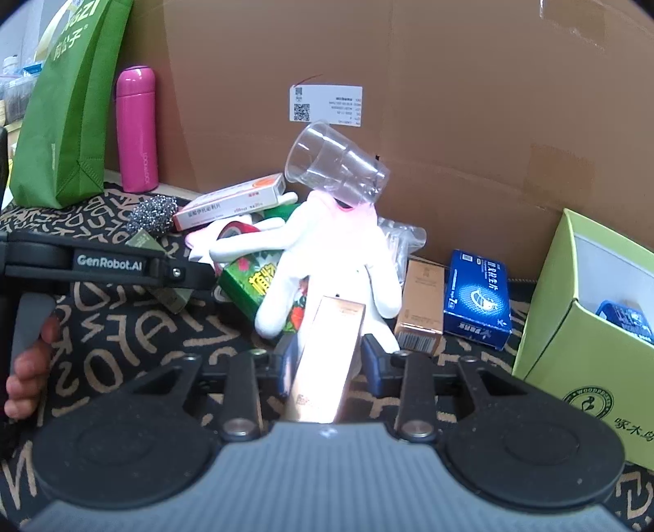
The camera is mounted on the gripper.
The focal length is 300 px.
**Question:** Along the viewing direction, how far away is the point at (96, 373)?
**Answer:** 13.6 cm

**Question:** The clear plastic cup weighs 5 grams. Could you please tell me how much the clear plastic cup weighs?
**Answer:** The clear plastic cup weighs 5 grams.

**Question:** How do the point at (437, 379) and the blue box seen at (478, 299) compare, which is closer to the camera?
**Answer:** The point at (437, 379)

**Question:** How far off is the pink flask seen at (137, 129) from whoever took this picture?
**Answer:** 33.2 cm

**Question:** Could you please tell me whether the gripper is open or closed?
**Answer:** It is open.

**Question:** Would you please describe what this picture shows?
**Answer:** A black and grey gripper faces a pile of small boxes, a white glove and a clear plastic cup on a dark patterned cloth, with a green bag, a pink bottle and a large sheet of cardboard behind.

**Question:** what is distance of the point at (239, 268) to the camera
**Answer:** 17.9 cm

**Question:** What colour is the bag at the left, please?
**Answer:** Green.

